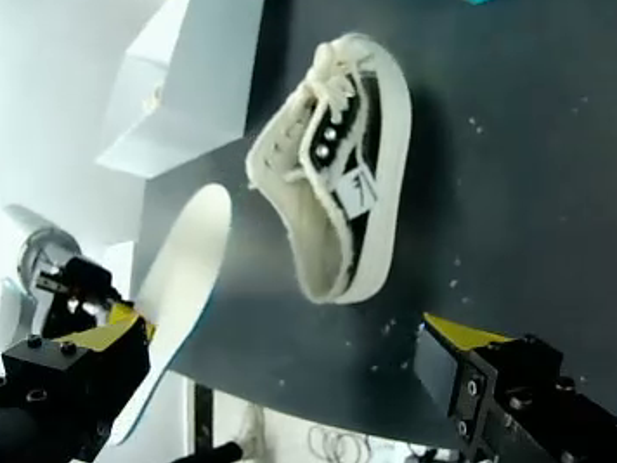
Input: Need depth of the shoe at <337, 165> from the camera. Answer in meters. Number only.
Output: 0.28
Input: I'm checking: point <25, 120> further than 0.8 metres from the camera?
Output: yes
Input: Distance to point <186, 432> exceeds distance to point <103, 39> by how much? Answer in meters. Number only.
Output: 0.22
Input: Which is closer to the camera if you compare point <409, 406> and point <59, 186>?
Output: point <409, 406>
